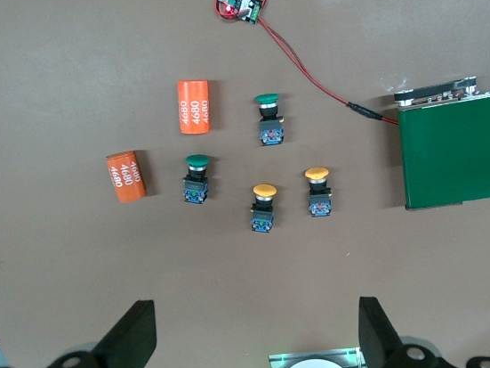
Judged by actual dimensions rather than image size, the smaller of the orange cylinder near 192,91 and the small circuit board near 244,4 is the small circuit board.
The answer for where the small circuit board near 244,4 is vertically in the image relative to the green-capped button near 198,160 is up.
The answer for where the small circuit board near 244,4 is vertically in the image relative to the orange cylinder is up.
